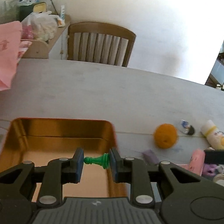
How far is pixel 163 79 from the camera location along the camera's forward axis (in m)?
0.589

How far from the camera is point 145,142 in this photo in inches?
13.91

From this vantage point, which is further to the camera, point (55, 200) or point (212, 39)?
point (212, 39)

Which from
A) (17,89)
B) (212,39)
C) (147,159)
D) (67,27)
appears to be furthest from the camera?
(212,39)

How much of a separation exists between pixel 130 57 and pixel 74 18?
18.76 inches

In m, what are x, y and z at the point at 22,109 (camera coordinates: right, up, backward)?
(-0.213, 0.005, -0.350)

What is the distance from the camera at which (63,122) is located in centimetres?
28.2

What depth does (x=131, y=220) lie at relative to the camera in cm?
4.9

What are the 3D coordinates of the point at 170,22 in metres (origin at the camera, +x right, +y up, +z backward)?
(0.451, 0.655, -1.035)

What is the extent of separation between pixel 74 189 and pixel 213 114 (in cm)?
49.8

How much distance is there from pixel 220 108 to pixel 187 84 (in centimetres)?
17.1

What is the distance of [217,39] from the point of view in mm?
1114

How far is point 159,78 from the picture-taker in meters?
0.584

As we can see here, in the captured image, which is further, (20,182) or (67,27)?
(67,27)

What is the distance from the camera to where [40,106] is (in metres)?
0.371

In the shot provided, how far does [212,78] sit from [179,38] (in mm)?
2012

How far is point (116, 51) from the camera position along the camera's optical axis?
1105 millimetres

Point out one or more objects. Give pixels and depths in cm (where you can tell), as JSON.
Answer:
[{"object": "open red tin", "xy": [58, 126], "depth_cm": 28.6}, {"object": "table", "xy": [98, 89], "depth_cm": 46.3}, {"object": "white bottle", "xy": [214, 135], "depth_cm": 36.3}, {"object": "orange ball", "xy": [166, 136], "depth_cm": 32.0}, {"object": "wooden chair", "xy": [100, 45], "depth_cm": 108.2}, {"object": "small green chess pawn", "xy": [98, 159]}]
